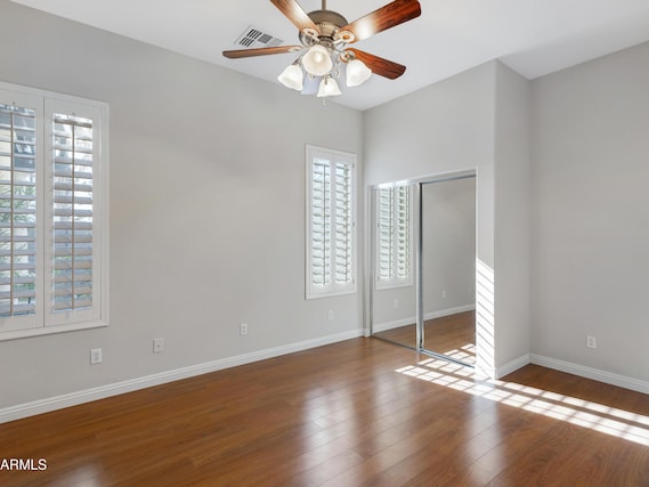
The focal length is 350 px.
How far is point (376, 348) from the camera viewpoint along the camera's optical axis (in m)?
4.30

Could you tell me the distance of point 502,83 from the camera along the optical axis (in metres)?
3.43

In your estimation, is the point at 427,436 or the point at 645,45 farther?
the point at 645,45

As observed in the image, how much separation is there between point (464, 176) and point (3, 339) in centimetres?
427

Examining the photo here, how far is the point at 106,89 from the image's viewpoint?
3.00m

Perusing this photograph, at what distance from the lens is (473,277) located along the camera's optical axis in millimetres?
3614

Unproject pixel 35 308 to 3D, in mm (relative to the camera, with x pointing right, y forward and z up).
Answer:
(-2217, 2691, -500)

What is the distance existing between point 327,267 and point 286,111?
1965mm

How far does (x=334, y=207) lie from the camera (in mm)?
4518

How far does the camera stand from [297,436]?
2.42m

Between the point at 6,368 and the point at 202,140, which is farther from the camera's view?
the point at 202,140

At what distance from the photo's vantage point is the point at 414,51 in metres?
3.27

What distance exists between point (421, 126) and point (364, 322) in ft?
8.78

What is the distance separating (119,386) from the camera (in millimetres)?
3062

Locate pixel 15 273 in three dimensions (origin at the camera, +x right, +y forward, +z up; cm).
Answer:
(-232, 263, -22)

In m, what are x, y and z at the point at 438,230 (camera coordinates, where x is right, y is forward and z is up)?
(1.37, 4.10, 0.15)

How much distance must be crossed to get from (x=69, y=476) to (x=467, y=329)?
357cm

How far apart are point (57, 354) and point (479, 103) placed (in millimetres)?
4412

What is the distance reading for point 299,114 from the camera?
13.7 feet

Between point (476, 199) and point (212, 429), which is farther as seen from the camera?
point (476, 199)

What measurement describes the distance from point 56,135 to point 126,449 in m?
2.41
